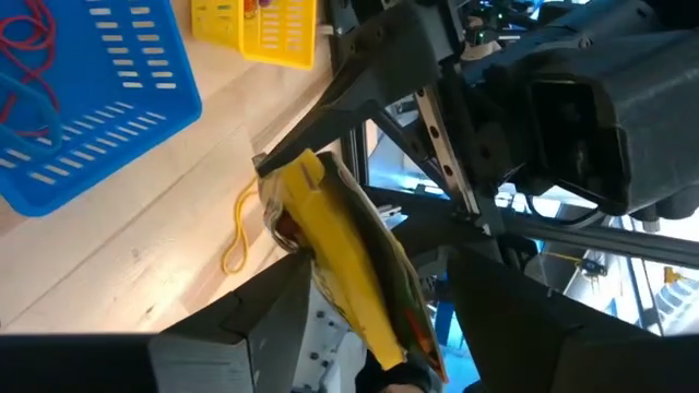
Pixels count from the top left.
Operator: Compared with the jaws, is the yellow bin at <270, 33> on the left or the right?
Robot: Hmm, left.
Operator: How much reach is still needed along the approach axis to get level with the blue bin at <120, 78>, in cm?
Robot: Approx. 13.7cm.
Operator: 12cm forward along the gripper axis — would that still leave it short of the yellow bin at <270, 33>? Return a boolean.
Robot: True
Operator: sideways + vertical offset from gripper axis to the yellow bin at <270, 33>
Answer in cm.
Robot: It's 9.2cm to the left and 9.1cm up in the gripper's frame.
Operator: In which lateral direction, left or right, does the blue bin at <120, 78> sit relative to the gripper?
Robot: It's left for the blue bin at <120, 78>.
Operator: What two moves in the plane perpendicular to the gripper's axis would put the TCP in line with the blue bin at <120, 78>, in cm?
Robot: The in-plane displacement from the gripper axis to the blue bin at <120, 78> amounts to 15.6cm to the left and 5.2cm up.
